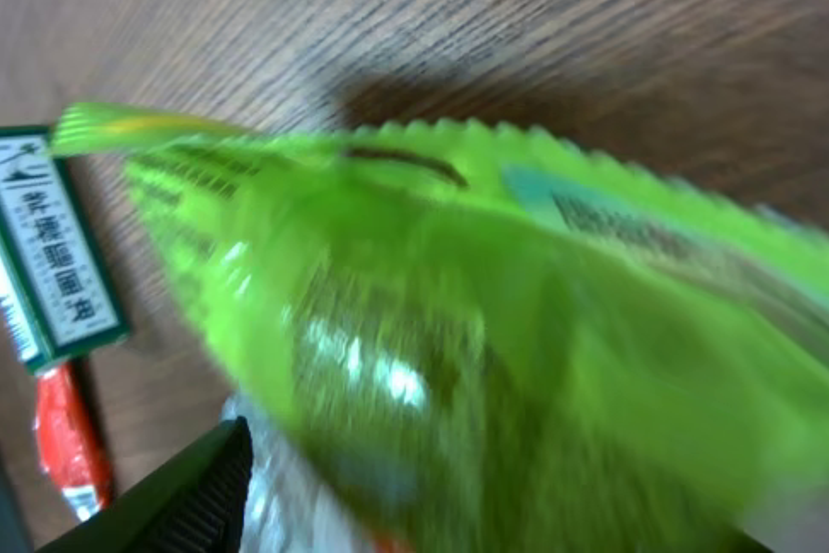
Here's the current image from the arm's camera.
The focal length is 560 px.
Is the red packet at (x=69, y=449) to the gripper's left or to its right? left
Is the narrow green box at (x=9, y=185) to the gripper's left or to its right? left
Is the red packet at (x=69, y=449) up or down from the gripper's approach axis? down
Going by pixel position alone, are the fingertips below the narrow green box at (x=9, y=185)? Yes.
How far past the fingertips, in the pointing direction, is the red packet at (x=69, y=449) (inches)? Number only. 5.0
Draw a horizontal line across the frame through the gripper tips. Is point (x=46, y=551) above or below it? Below.
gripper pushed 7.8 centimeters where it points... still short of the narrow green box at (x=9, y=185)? Yes.
